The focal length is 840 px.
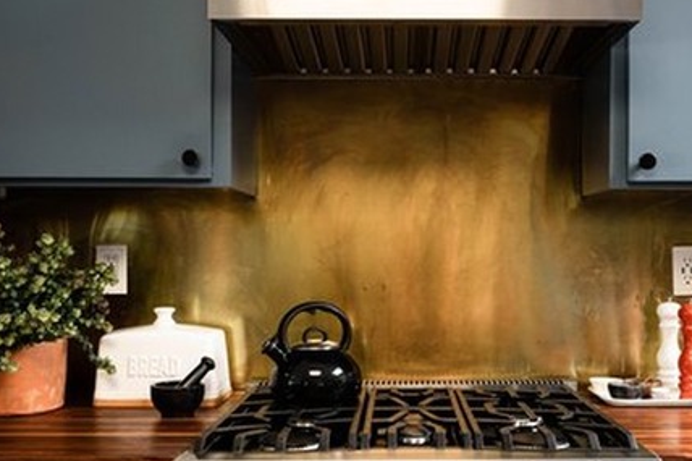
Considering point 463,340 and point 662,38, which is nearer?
point 662,38

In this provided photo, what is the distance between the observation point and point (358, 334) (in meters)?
2.04

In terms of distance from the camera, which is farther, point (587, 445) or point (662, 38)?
point (662, 38)

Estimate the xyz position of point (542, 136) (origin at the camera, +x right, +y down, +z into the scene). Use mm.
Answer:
(480, -229, 2021)

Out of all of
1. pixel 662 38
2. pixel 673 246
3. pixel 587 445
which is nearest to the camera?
pixel 587 445

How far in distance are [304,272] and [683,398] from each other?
926 mm

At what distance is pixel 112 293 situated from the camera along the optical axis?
207 cm

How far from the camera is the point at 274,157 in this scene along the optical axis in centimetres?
206

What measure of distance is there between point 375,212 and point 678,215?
2.42 ft

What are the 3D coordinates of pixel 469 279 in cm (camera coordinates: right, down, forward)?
(30, 12, 202)

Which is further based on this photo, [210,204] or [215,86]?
[210,204]

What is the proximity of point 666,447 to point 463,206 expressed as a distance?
2.67 feet

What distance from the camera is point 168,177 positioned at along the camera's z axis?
68.6 inches

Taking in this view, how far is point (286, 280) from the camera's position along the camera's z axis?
2049mm

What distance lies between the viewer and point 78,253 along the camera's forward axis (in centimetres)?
208

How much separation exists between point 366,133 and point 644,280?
769 millimetres

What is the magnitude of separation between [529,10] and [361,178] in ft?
2.21

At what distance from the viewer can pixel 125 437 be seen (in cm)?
155

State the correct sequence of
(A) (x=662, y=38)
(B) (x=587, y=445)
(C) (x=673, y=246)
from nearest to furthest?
1. (B) (x=587, y=445)
2. (A) (x=662, y=38)
3. (C) (x=673, y=246)

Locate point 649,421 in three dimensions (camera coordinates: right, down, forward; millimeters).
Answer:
(607, 382, 1622)

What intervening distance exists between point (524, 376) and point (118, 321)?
998 mm

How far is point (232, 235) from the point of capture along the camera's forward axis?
2.06m

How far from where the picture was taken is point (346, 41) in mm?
1796
